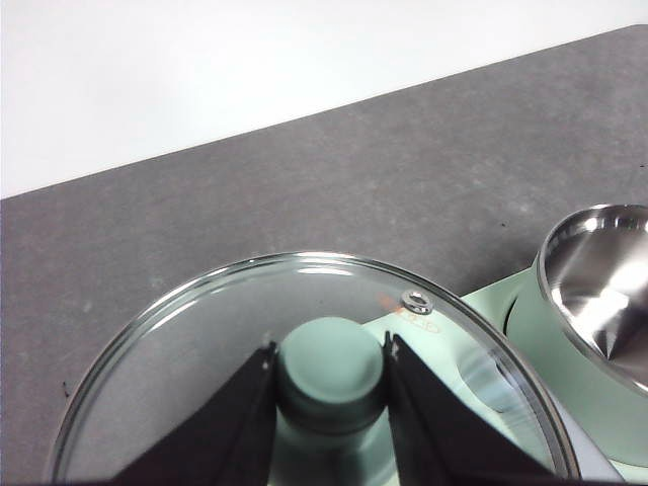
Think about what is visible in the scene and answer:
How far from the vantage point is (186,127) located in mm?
584

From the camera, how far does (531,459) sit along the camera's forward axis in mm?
69

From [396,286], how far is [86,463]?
0.391 ft

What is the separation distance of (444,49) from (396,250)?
37.1cm

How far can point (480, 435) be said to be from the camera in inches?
2.99

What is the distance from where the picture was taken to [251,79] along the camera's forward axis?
0.58 metres

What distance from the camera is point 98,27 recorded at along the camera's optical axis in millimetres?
465

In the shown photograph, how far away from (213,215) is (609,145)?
0.51 metres

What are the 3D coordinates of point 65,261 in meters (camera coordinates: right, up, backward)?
(-0.275, -0.019, -0.478)

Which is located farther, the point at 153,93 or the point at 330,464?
the point at 153,93

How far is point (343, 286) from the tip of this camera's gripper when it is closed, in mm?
63

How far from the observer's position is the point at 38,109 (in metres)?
0.49

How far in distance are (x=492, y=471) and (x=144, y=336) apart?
0.13 m

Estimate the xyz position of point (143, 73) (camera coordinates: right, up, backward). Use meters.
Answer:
(-0.210, 0.190, -0.515)

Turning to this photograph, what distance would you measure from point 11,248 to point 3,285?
0.162ft

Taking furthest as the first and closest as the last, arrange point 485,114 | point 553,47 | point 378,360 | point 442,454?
point 553,47
point 485,114
point 378,360
point 442,454

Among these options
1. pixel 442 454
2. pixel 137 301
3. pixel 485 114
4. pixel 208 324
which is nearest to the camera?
pixel 442 454

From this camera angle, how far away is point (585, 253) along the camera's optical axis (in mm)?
330

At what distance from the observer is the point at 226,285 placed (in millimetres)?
182

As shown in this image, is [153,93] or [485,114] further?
[485,114]

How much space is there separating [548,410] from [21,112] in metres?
0.55

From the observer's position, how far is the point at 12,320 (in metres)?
0.43

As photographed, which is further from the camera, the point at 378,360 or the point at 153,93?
the point at 153,93

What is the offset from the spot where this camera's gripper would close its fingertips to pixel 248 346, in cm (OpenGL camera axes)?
(-3.1, -0.8, -4.4)

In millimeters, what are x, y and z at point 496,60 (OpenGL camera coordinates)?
(267, 298, -750)

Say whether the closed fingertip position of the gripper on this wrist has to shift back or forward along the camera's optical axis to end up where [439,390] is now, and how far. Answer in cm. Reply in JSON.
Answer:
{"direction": "back", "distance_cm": 3.3}

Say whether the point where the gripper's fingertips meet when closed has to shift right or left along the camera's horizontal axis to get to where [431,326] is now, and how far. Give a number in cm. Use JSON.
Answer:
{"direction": "right", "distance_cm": 3.7}
